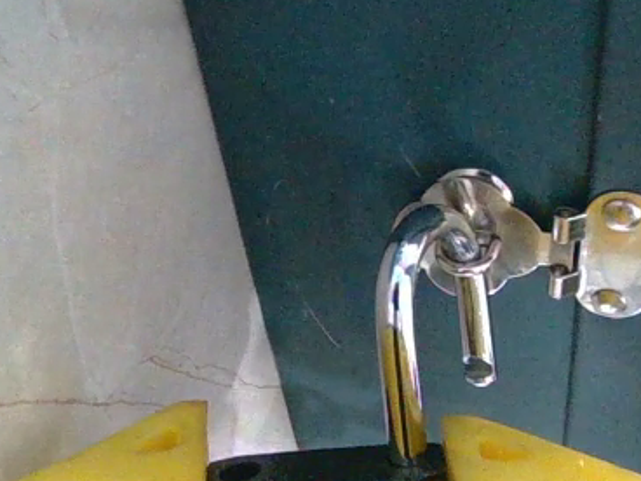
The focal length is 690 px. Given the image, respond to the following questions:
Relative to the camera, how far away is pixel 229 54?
0.102m

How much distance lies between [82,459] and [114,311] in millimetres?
22

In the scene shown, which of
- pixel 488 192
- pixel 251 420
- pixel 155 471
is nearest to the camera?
pixel 155 471

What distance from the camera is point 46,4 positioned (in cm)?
7.5

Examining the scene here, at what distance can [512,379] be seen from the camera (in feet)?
0.414

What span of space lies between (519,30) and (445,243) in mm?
33

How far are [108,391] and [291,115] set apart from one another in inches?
1.87

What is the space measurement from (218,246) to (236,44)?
0.035m

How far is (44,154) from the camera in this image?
3.07 inches

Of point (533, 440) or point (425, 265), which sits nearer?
point (533, 440)

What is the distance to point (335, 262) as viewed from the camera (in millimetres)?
120

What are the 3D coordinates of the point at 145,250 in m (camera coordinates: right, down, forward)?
(-0.025, 0.001, 0.098)

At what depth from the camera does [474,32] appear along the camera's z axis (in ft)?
0.289

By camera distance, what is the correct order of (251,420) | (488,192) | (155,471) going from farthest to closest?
(251,420), (488,192), (155,471)

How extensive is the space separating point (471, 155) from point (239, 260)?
0.157 feet

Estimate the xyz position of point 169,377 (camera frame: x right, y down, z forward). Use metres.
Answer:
(-0.024, 0.021, 0.109)

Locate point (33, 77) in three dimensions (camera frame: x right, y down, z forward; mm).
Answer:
(-32, -18, 75)

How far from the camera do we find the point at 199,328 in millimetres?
116

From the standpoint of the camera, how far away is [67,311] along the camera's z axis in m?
0.086

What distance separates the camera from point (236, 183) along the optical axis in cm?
11.7

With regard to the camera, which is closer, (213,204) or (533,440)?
(533,440)

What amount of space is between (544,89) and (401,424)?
4.7 centimetres
